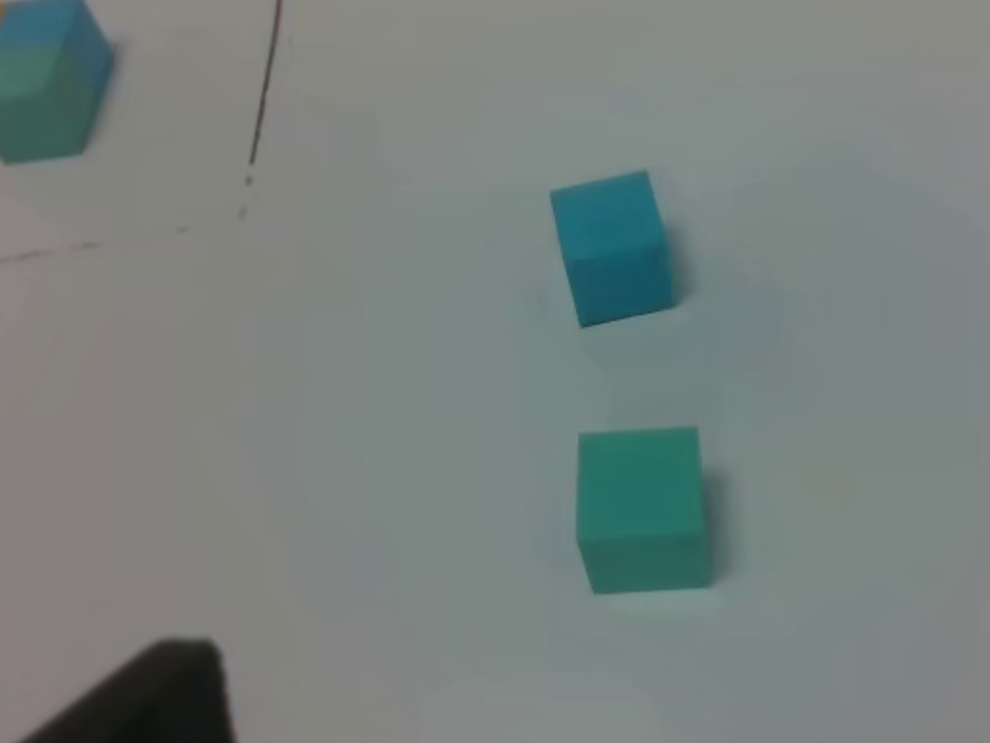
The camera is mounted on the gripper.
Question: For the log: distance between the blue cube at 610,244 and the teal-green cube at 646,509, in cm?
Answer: I get 11.7 centimeters.

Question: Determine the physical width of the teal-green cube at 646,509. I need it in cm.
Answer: 4.1 centimeters wide.

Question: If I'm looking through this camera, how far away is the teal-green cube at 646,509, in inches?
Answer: Close to 14.7 inches.

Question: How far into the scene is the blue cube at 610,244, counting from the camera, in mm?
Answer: I'd estimate 441 millimeters.

